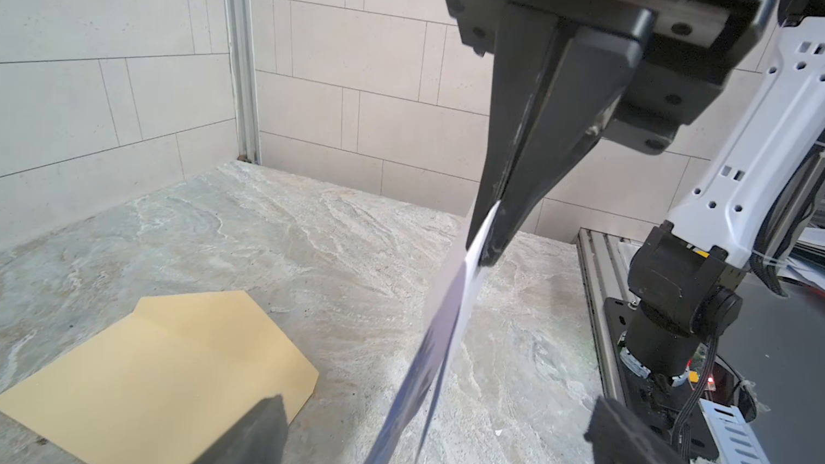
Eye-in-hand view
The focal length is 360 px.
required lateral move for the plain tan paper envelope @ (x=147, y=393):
left
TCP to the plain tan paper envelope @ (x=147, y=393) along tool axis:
6.1 in
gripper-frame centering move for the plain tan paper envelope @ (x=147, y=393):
9.7 in to the left, then 7.4 in down
